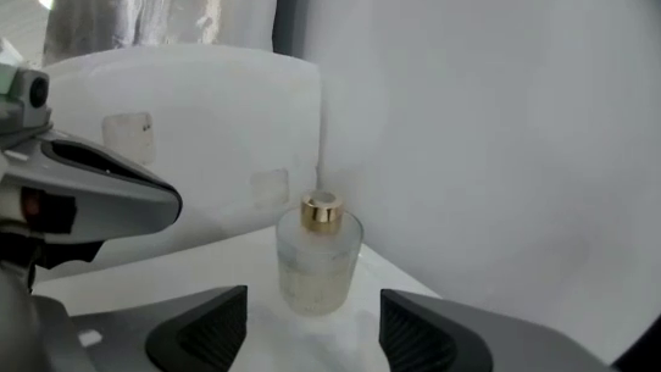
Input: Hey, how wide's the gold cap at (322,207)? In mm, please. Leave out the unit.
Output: 27
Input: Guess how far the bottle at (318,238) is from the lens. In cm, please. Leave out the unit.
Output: 11.7
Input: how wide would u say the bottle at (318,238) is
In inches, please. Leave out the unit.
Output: 2.1
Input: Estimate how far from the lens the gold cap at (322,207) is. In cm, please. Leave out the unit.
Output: 11.5
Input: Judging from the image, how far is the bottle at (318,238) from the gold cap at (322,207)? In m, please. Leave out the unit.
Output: 0.020
